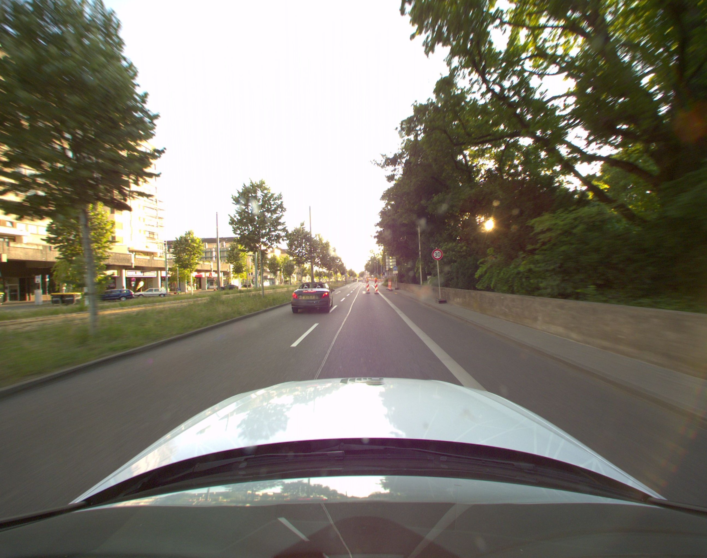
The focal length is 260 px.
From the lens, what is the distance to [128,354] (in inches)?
207

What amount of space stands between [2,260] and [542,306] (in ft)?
149

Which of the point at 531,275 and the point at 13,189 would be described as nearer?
the point at 13,189

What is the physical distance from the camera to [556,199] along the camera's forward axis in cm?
855

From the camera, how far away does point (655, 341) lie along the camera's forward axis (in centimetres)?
397

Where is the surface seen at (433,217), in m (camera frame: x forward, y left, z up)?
(19.29, -5.46, 4.28)

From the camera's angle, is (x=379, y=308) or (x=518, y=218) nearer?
(x=518, y=218)

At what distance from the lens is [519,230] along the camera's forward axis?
895cm

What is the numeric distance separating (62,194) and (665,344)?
1139 centimetres

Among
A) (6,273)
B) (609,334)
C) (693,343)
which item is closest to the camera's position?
(693,343)

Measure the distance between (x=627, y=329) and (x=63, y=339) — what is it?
11.1 m

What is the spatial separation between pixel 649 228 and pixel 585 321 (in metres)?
2.80

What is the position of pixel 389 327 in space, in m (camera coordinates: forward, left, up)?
(8.17, -0.97, -1.54)

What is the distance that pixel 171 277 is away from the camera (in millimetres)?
44861

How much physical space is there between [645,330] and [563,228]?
4.43m

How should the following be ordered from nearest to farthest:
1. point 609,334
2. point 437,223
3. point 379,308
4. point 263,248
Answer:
point 609,334 < point 379,308 < point 263,248 < point 437,223

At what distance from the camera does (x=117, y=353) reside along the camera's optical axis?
5.09 meters

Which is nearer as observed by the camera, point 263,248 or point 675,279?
point 675,279

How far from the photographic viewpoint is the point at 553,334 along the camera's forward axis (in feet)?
20.0

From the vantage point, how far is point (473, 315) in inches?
372

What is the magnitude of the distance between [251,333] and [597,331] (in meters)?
7.92

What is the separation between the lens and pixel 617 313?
4.53 m

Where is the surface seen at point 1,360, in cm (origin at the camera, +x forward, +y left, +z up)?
(446, 602, -138)
